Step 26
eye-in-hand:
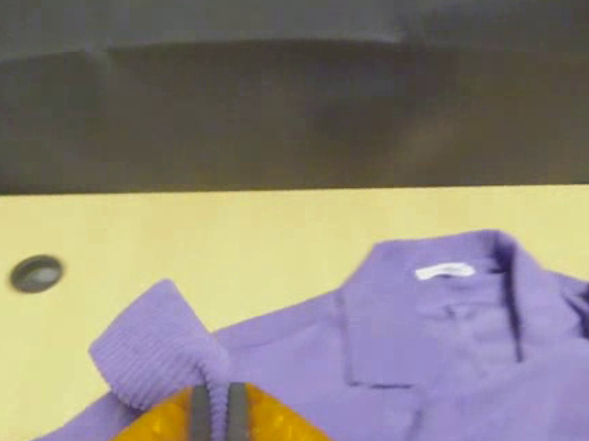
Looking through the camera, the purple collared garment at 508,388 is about 237 millimetres away.
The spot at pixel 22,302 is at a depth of 310 millimetres.
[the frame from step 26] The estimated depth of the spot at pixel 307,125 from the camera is 482 millimetres.
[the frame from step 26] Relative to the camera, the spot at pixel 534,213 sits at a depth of 472 millimetres.
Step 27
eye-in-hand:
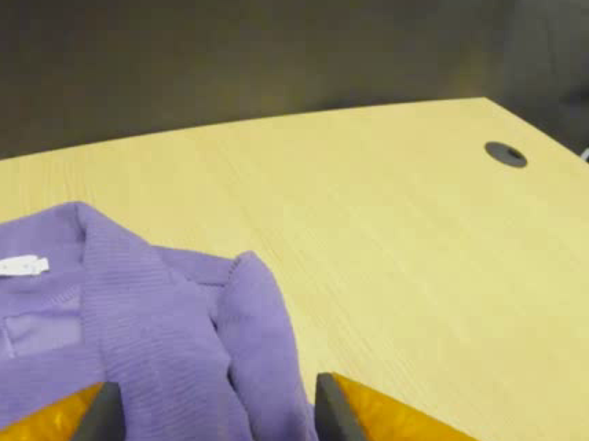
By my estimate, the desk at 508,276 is 284 millimetres from the camera.
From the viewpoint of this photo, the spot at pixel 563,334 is 249 millimetres away.
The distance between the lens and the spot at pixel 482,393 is 210 millimetres.
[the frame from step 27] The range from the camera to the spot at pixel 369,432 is 107 millimetres.
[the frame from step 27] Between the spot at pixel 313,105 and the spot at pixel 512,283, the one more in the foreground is the spot at pixel 512,283.
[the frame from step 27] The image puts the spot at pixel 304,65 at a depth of 387 millimetres.
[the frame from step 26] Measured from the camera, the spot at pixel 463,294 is 317 millimetres away.
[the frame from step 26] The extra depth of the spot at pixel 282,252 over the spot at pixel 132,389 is 242 millimetres.
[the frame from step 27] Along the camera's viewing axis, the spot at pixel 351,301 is 247 millimetres out.
